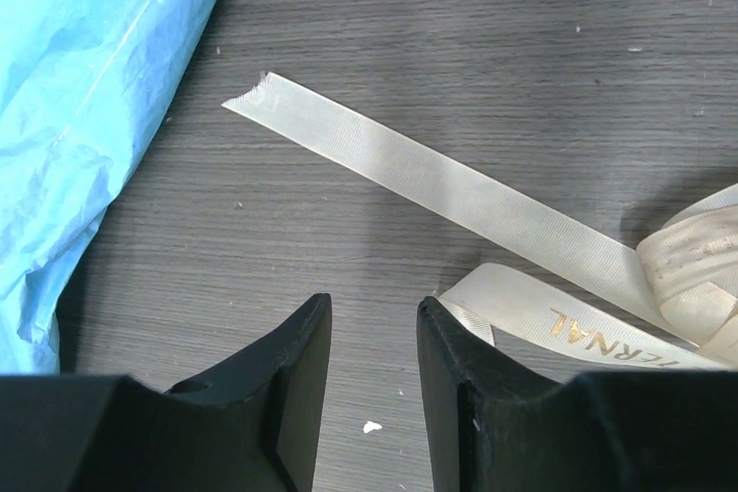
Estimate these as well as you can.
To push the ribbon at (719, 304) away from the gripper, which side of it should your hand go on, left or right, as seen from the camera?
left
Would the NumPy slice img[:, :img.shape[1] // 2] include the part of the blue paper at (70, 66)?
yes
In the camera's view, which way, left or right, should the ribbon at (719, 304) be pushed to move it toward the gripper?
left
